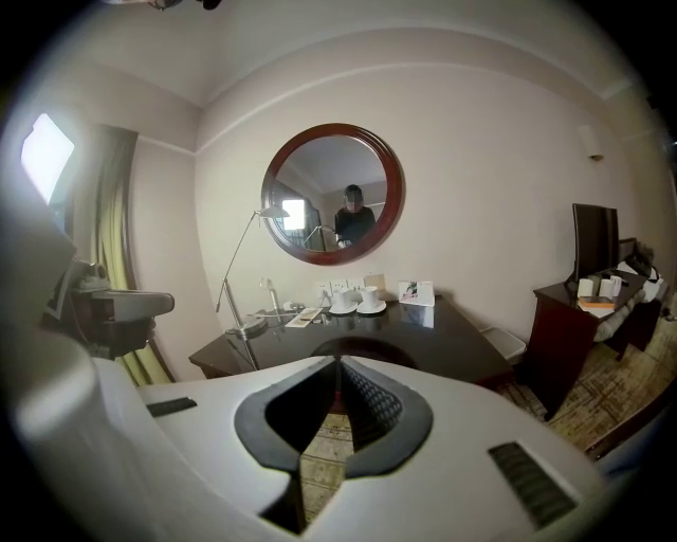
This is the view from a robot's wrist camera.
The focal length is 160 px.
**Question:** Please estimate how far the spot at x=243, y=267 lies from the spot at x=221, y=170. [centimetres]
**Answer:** approx. 77.9 centimetres

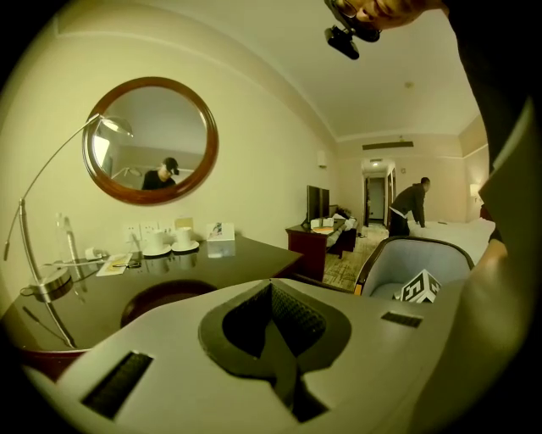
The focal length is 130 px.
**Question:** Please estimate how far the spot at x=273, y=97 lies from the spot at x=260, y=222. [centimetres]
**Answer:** approx. 142.1 centimetres

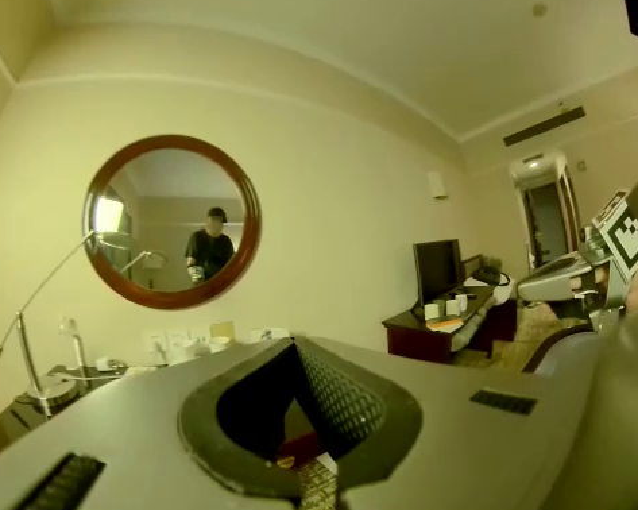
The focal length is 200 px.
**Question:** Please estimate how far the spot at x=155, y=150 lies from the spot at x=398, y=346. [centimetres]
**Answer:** approx. 175.9 centimetres

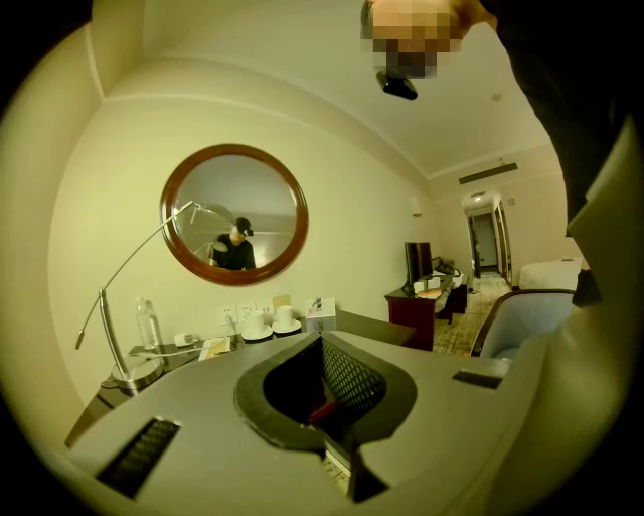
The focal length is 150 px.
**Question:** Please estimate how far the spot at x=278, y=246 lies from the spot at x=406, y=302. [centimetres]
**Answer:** approx. 114.8 centimetres

